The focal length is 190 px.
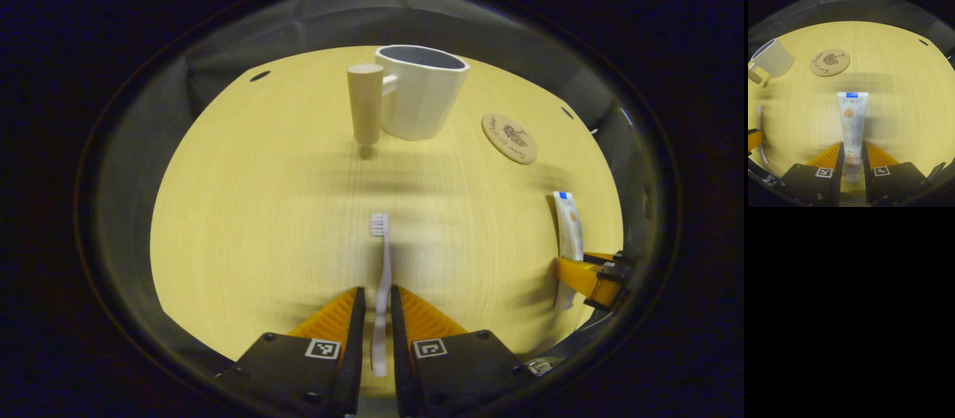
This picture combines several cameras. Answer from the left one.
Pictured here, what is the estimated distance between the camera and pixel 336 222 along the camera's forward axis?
0.529 feet

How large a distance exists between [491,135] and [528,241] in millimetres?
156

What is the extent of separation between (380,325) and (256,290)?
12.4cm

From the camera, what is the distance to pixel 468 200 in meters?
0.165

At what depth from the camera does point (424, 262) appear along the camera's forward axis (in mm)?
150

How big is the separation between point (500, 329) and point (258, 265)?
26.4 cm

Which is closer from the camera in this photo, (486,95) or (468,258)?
(468,258)

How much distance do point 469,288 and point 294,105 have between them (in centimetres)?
33.3

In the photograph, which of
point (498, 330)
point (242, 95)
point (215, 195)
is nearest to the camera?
point (498, 330)

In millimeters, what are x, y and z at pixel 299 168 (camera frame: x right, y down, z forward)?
(-75, -52, 178)

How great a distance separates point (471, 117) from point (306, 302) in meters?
0.318

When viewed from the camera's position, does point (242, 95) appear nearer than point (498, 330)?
No

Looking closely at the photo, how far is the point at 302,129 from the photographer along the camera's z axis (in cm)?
19.4

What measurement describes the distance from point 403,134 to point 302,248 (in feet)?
0.540

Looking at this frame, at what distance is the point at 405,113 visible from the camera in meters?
0.152

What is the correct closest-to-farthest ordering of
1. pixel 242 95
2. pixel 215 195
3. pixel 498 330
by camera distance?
1. pixel 498 330
2. pixel 215 195
3. pixel 242 95

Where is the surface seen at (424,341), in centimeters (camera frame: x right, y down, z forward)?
(2.5, 6.9, 6.5)

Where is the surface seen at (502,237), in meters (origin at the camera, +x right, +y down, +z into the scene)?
(0.133, 0.030, 0.153)

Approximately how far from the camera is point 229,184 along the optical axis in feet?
0.577

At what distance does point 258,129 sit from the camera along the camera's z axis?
199 mm

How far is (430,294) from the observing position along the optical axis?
142 millimetres

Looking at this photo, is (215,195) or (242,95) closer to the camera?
(215,195)

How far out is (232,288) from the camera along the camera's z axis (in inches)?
5.57
